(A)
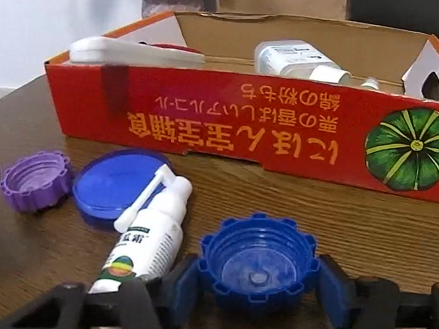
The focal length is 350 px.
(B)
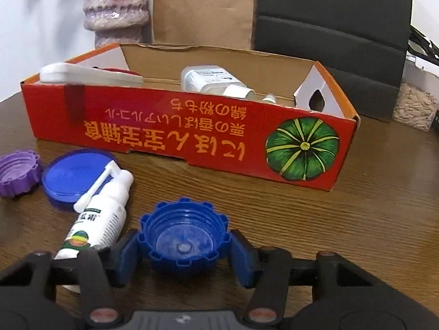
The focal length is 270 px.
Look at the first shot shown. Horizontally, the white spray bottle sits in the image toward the left.
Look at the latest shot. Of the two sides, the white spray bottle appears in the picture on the left.
